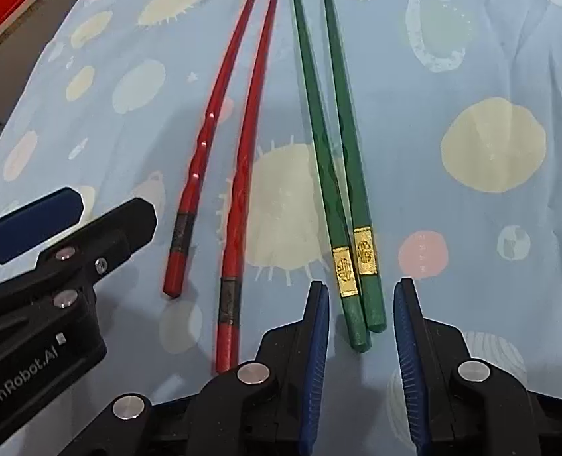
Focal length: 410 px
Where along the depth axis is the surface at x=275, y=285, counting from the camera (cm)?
I'd estimate 16.7cm.
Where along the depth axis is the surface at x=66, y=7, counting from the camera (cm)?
I'd estimate 63.9cm.
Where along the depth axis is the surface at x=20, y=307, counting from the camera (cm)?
I'd estimate 10.0cm.
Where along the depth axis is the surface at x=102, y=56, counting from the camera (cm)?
I'd estimate 31.1cm.
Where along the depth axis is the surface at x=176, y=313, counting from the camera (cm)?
I'd estimate 17.9cm.
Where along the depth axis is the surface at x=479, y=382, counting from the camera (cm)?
I'd estimate 7.0cm.
